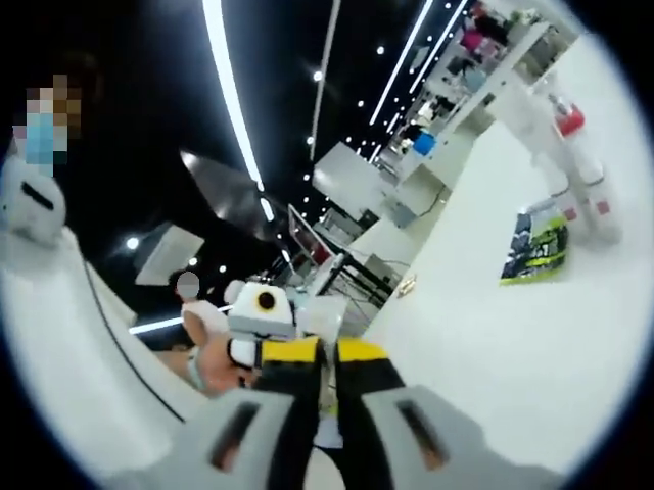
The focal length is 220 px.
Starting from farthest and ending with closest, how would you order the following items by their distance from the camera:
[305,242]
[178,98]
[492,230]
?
[178,98] → [305,242] → [492,230]

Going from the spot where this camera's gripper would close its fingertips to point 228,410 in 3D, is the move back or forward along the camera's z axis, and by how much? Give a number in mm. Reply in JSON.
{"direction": "back", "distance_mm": 82}

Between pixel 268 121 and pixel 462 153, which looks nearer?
pixel 462 153

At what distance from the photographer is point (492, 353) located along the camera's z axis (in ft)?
0.55

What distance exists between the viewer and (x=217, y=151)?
2285 millimetres

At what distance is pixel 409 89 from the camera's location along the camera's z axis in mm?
4622

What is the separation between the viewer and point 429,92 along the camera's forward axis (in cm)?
429.9

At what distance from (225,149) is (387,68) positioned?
4060 mm

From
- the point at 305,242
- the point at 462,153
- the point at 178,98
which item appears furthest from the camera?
the point at 462,153

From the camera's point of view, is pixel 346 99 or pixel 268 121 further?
pixel 346 99

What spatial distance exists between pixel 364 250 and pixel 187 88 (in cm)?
245.5

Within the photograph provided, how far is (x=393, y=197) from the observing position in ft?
13.34

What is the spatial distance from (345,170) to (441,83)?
3.85m

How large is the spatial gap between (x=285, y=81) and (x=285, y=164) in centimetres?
181.9

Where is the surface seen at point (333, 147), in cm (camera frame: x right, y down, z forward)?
(12.2, -231.3, 483.6)

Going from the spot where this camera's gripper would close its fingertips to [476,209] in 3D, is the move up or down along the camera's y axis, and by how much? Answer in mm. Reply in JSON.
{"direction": "up", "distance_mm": 138}

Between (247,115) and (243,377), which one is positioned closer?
(243,377)

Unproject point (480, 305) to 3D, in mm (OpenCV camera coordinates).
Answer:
(220, 91, 243)

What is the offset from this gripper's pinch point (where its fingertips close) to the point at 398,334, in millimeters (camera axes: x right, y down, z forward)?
(134, 136, 275)

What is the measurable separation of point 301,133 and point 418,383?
4022mm

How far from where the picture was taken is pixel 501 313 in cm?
19.4

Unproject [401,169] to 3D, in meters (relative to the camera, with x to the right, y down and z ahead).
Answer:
(1.252, -1.261, 3.407)

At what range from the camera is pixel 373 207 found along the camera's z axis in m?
4.60

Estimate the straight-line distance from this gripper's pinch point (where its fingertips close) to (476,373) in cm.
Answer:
18.7

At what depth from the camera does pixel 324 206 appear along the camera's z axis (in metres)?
5.32

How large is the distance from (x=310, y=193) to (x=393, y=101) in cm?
365.0

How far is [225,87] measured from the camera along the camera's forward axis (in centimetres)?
135.6
